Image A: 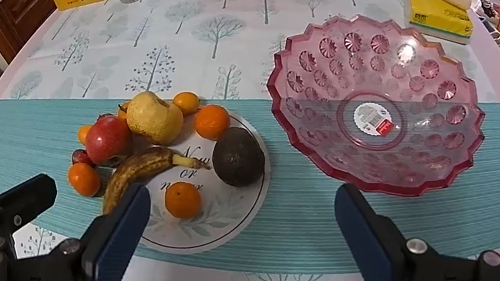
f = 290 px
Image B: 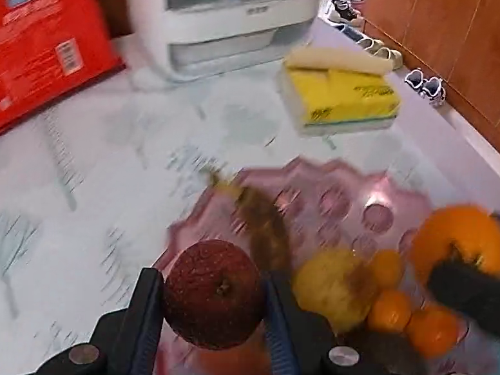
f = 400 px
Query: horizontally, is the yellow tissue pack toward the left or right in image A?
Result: right
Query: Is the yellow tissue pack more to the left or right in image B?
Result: right
